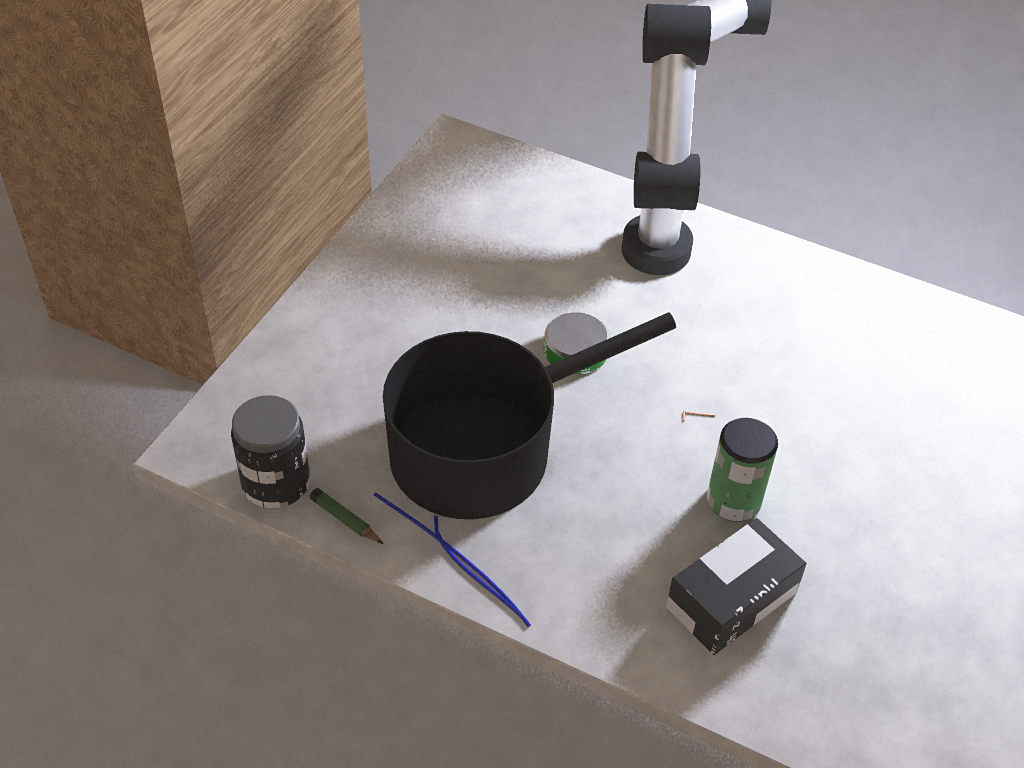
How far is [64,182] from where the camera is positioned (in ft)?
7.96

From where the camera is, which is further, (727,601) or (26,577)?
(26,577)

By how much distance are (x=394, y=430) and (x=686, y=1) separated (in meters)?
2.35

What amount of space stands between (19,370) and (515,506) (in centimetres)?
145.0

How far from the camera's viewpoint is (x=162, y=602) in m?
2.37

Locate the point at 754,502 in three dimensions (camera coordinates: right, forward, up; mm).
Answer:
(283, 1607, -138)

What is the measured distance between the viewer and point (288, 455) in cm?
156.2

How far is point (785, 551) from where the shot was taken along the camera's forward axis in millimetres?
1533

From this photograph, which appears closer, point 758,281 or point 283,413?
point 283,413

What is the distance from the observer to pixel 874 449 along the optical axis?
171.2 centimetres

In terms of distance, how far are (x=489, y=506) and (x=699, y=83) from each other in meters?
2.02

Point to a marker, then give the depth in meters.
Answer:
(343,515), 1.607 meters

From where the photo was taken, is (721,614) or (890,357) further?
(890,357)

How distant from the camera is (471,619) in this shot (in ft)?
5.05

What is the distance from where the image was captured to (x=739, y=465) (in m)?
1.55

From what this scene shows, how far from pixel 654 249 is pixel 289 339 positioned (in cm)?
50.9

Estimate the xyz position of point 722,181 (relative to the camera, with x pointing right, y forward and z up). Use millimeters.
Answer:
(478, 3125, 460)

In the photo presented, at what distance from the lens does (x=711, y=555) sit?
1.53m
